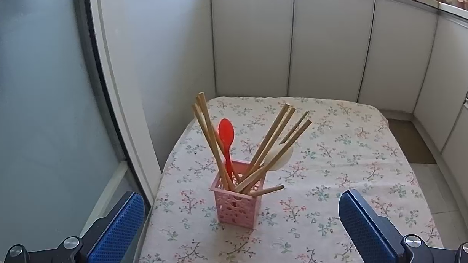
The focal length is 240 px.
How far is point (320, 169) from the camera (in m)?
0.529
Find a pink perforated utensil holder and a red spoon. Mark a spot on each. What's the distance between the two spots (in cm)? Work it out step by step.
Pink perforated utensil holder: pixel (237, 209), depth ≈ 37.3 cm
Red spoon: pixel (225, 128), depth ≈ 39.0 cm
Gap in the image plane ≈ 13.6 cm
Depth gap = 39.0 - 37.3 = 1.7 cm
Distance = sqrt(gap in the image plane^2 + depth gap^2) = sqrt(13.6^2 + 1.7^2) = 13.7 cm
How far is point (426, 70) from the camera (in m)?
1.000
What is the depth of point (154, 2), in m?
0.577
